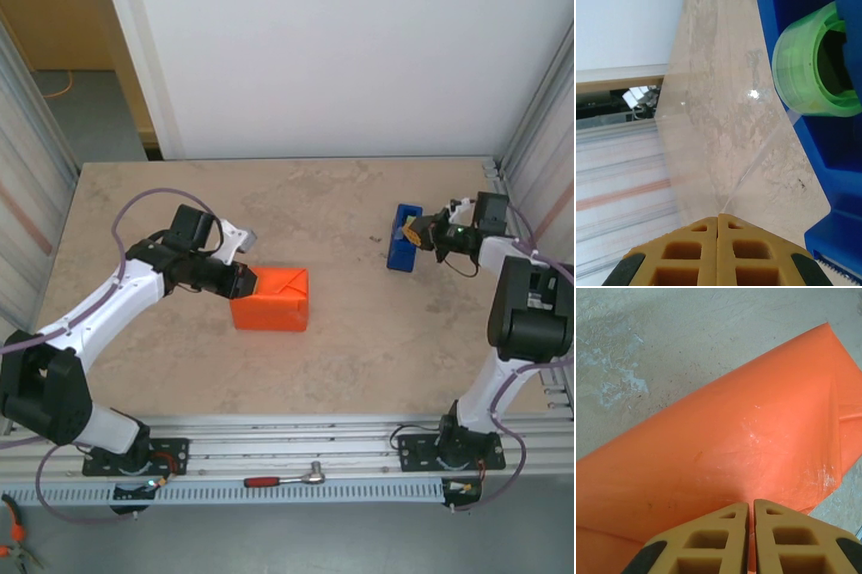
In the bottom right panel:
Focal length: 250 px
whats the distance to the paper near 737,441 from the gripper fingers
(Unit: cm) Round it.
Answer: 3 cm
